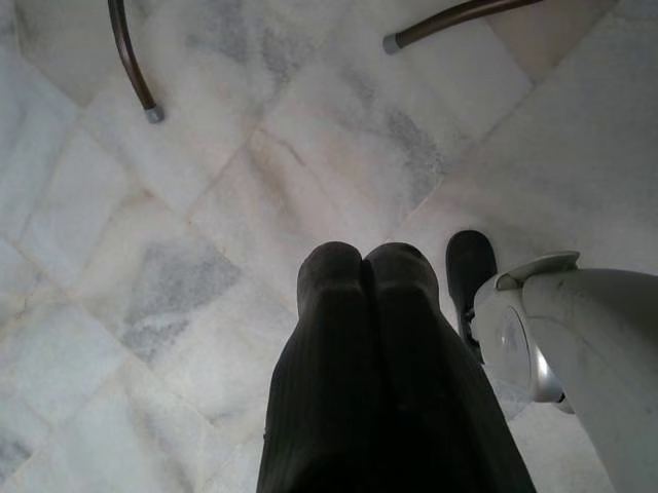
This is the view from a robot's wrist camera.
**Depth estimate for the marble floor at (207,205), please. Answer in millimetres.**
It's roughly 674 millimetres from the lens.

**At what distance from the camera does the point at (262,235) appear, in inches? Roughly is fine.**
Somewhere near 26 inches.

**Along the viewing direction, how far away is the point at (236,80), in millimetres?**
Its depth is about 655 millimetres.

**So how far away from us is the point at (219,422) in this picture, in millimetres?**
691 millimetres from the camera.

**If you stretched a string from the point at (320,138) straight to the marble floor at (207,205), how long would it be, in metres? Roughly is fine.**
approx 0.21 metres

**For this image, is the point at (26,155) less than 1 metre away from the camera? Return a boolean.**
true

